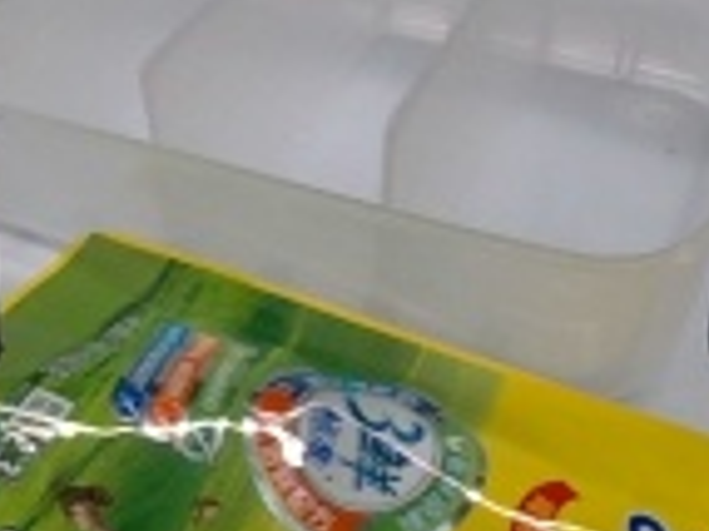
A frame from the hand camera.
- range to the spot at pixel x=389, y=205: 8.1 in
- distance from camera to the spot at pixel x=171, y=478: 7.4 in
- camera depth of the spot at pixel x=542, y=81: 12.5 in
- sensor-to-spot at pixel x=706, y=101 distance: 12.0 in
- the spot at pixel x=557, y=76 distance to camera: 12.7 in
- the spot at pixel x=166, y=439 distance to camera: 7.5 in
